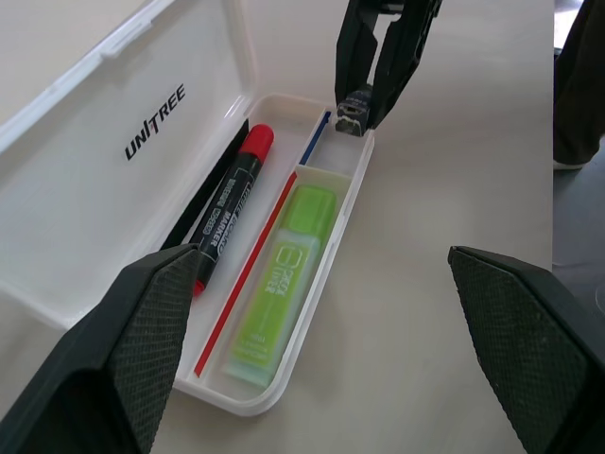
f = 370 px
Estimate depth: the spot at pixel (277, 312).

19.8 cm

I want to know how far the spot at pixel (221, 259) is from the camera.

22.2 cm

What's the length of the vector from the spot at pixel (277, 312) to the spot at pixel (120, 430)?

13.8 cm

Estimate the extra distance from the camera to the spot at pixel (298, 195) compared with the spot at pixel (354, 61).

3.3 cm

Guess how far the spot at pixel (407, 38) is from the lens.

18.5 cm

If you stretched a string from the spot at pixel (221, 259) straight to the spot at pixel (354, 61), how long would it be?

13.6 cm

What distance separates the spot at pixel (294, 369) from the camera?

18.5 cm

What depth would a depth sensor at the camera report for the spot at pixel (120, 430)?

6.1 cm

